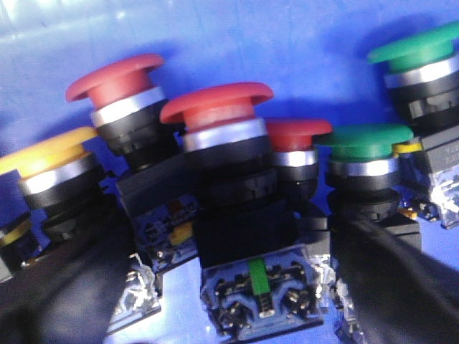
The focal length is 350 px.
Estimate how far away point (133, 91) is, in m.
0.126
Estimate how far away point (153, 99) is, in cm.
12.9
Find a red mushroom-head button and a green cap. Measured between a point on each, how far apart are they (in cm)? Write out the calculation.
Red mushroom-head button: pixel (122, 79), depth: about 12.4 cm
Green cap: pixel (421, 49), depth: about 13.4 cm
Gap across the image: about 11.1 cm
Depth gap = 13.4 - 12.4 = 1.0 cm
Total distance = sqrt(gap across the image^2 + depth gap^2) = sqrt(11.1^2 + 1.0^2) = 11.1 cm
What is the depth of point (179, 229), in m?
0.120
